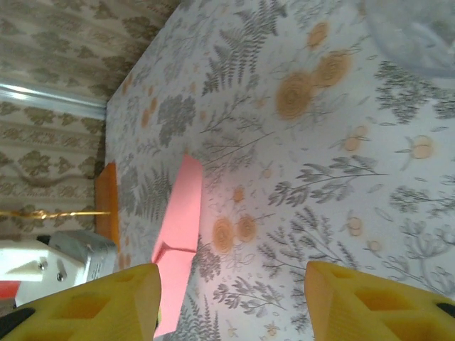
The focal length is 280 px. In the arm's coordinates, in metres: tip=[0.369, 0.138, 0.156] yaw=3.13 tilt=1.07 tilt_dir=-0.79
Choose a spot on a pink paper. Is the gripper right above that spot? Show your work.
Pink paper: pixel (175, 246)
Where the gripper would land: (404, 252)
Offset right in the picture ≈ -0.211 m
Offset up in the picture ≈ 0.002 m
Picture right, in the arm's axes = (cos(yaw), sin(yaw)) = (cos(3.13), sin(3.13)) = (-1.000, 0.012)
Picture up, in the arm's axes = (-sin(yaw), cos(yaw)) = (-0.012, -1.000)
Move = offset right × picture right + offset up × picture up = -0.211 × (-1.000, 0.012) + 0.002 × (-0.012, -1.000) = (0.211, -0.005) m
Target = tip + move = (0.369, 0.138) + (0.211, -0.005) = (0.580, 0.133) m
Distance to move = √(0.211² + (-0.005)²) = 0.211 m
Lined up (within 0.02 m)? 0.211 ≥ 0.02, so no
